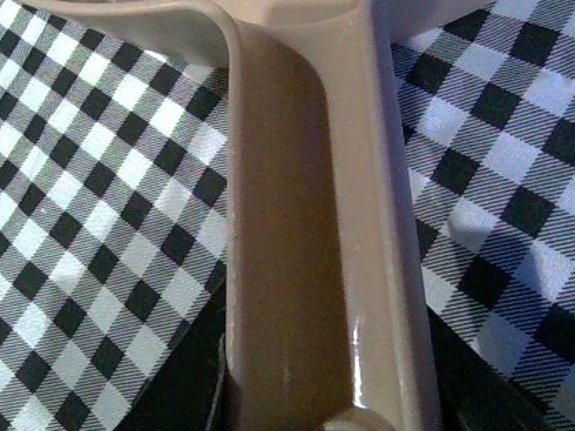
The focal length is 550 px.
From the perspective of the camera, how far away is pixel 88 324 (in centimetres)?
17.9

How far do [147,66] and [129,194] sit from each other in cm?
4.8

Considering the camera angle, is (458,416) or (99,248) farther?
(99,248)

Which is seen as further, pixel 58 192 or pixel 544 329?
pixel 58 192

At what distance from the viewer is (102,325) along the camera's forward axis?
0.582 ft

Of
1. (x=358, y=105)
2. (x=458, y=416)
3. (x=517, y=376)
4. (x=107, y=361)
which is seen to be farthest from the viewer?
(x=107, y=361)

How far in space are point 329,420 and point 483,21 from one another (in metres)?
0.123

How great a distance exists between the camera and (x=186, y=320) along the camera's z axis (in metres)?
0.168

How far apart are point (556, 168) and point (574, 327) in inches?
1.55

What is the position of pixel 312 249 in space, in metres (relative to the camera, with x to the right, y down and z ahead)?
(0.004, 0.006, 0.096)

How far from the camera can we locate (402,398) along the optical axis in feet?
0.244

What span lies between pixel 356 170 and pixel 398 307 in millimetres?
27

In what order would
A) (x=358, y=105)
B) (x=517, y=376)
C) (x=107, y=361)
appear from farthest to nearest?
(x=107, y=361) > (x=517, y=376) > (x=358, y=105)

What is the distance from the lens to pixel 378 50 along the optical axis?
0.089 meters

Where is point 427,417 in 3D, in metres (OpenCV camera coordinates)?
(0.018, 0.026, 0.073)

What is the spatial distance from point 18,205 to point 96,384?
7.5cm

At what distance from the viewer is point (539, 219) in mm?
141

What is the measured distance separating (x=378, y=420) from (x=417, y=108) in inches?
4.01

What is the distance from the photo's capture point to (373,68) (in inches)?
3.45

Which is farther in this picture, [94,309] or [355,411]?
[94,309]

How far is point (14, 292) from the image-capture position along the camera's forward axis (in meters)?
0.190

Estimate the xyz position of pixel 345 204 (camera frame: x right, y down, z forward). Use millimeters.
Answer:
(10, -2, 96)

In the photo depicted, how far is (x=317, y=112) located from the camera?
0.105 metres
